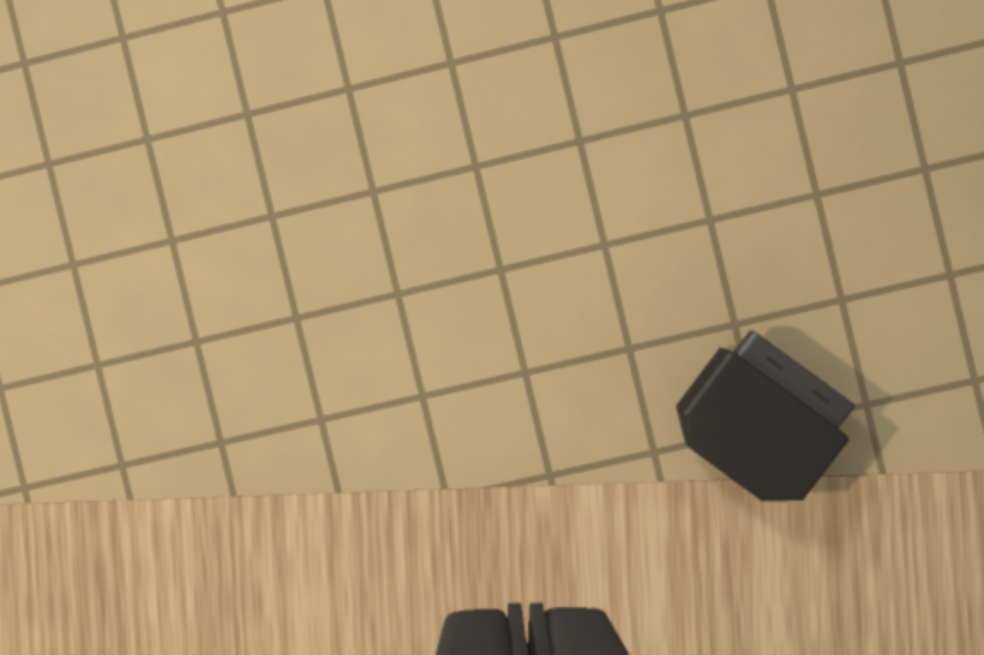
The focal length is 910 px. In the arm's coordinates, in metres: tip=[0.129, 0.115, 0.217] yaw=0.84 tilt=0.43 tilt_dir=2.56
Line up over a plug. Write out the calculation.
Plug: at (763, 420)
Spot straight below the gripper: (500, 402)
Offset right in the image ≈ 0.061 m
Offset up in the image ≈ -0.002 m
Image right, in the arm's axes = (cos(yaw), sin(yaw)) = (cos(0.84), sin(0.84)) = (0.667, 0.745)
Image up, in the arm's axes = (-sin(yaw), cos(yaw)) = (-0.745, 0.667)
Move = offset right · image right + offset up · image up = 0.061 · (0.667, 0.745) + (-0.002) · (-0.745, 0.667) = (0.042, 0.044) m
Target = tip + move = (0.129, 0.115) + (0.042, 0.044) = (0.171, 0.159) m
Length of the move = √(0.042² + 0.044²) = 0.061 m
Already lined up (within 0.02 m)? 0.061 ≥ 0.02, so no
